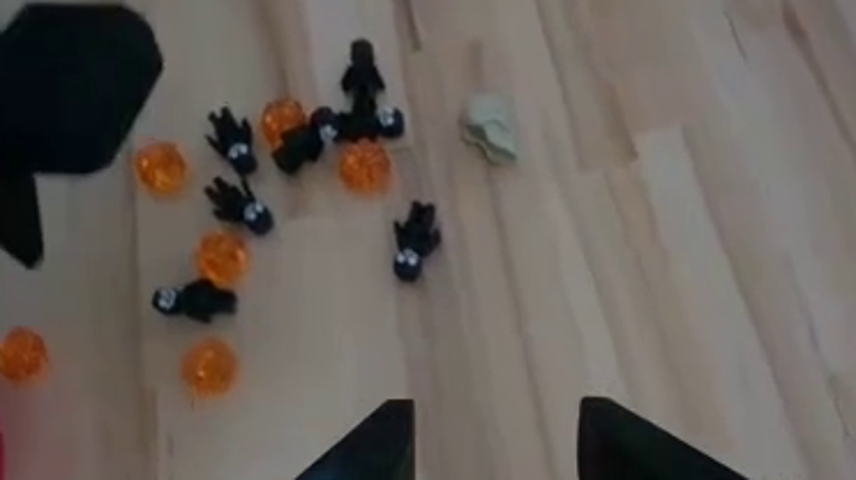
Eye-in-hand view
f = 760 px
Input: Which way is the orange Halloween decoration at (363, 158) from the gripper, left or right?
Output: From what I can see, left.
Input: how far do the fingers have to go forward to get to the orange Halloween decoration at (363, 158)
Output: The orange Halloween decoration at (363, 158): 25.1 cm.
